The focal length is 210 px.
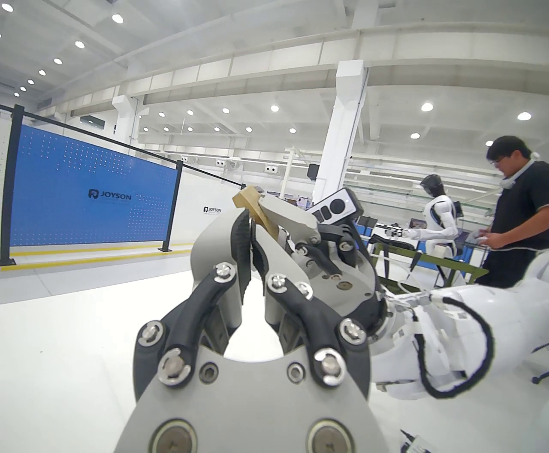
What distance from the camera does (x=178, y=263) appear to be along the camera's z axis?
2.27 m

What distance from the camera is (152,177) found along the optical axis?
223.5 cm

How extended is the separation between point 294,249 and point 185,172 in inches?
107.44

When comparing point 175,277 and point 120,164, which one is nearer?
point 175,277

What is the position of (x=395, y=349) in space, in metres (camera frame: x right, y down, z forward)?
(0.128, 0.114, 0.186)

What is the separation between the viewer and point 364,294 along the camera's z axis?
6.62 inches

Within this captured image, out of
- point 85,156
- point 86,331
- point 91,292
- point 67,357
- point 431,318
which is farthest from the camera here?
point 85,156

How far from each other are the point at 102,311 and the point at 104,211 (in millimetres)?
1980

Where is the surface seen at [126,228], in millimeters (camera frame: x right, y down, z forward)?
(-1412, -6, 2137)

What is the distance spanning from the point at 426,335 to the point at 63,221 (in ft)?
7.72

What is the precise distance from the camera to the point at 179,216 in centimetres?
268.7

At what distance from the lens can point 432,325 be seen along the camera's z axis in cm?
17.6

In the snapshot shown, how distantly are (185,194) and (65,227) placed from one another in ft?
4.26

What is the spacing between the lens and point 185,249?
2754 millimetres

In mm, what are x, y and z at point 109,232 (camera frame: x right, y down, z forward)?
(-1508, 37, 2002)

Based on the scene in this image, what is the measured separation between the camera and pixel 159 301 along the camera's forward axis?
0.45m

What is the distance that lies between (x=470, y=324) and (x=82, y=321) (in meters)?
0.52

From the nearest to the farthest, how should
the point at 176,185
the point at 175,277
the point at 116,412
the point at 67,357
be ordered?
the point at 116,412 < the point at 67,357 < the point at 175,277 < the point at 176,185

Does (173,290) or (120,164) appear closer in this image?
(173,290)

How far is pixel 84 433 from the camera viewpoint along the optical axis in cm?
17.8

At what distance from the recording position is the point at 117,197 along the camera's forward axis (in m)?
1.98

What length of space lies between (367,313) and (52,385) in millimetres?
363
